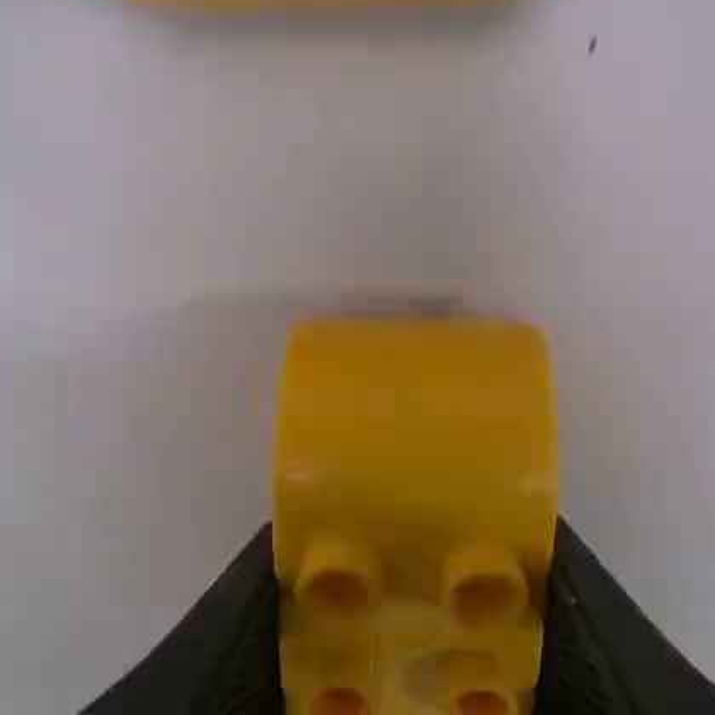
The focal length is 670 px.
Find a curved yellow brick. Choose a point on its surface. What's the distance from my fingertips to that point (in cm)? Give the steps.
Where the fingertips would meet: at (412, 554), depth: about 9.5 cm
Curved yellow brick: at (416, 409), depth: about 7.7 cm
Forward = object depth - fingertip depth = 7.7 - 9.5 = -1.8 cm
Right of the fingertips: about 0.0 cm
Down from the fingertips: about -2.3 cm
Distance = sqrt(forward^2 + right^2 + down^2) = sqrt((-1.8)^2 + 0.0^2 + (-2.3)^2) = 2.9 cm
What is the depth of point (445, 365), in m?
0.080
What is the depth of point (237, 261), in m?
0.095
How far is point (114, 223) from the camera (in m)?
0.094
